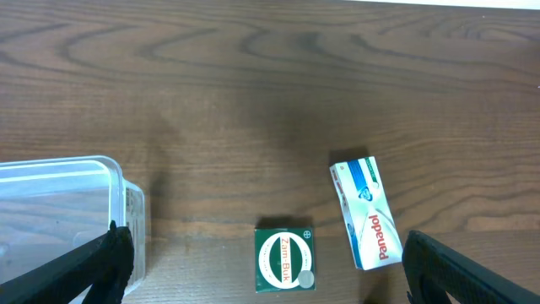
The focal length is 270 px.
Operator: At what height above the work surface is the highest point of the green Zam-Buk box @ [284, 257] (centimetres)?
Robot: about 2.7 cm
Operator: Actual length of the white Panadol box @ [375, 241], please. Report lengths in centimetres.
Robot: about 11.7 cm
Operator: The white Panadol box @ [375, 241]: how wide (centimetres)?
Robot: about 5.1 cm
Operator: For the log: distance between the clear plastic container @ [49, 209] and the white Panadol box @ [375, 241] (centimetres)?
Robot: about 36.1 cm
